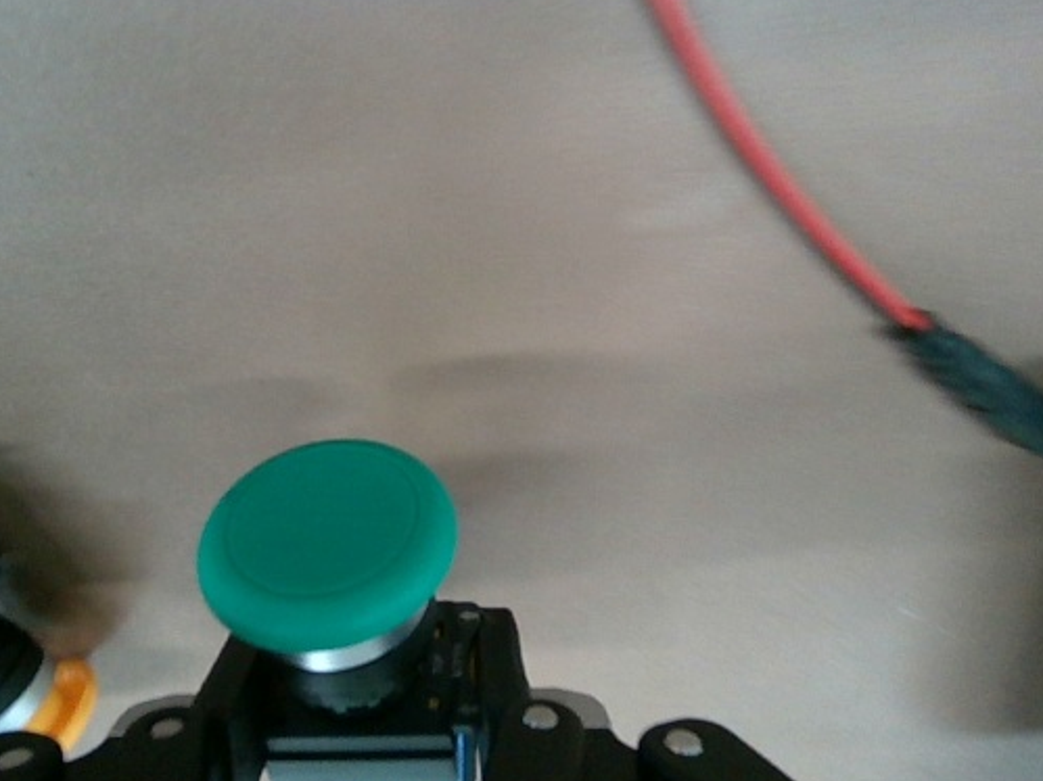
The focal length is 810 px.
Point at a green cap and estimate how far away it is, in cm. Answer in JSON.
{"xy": [329, 543], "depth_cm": 11.9}
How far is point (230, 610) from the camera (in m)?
0.114
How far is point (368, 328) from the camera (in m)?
0.160
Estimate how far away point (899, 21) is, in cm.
13.1
